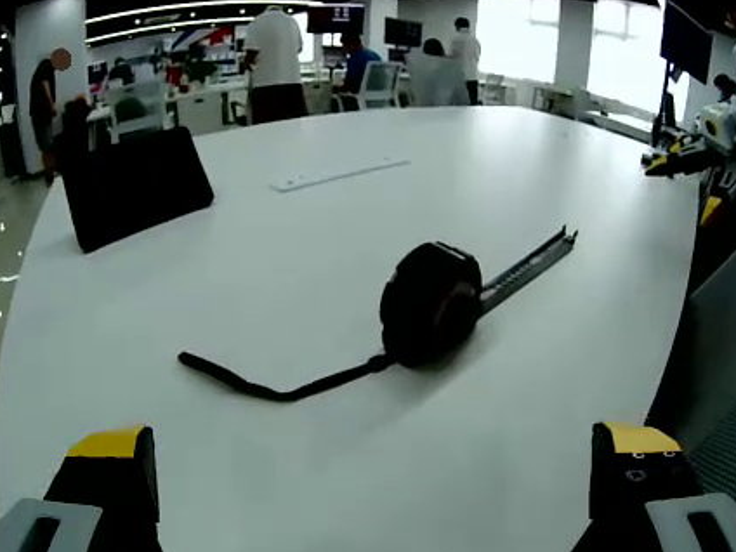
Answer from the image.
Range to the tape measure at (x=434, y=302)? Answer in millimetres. 252 mm.
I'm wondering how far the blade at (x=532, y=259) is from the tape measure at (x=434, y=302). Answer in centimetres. 21.2 cm.
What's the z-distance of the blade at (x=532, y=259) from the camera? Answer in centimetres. 40.1 cm.
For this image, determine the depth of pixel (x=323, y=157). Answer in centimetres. 72.4 cm.
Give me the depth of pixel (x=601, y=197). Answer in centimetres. 60.5 cm.
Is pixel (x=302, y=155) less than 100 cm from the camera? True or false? True.
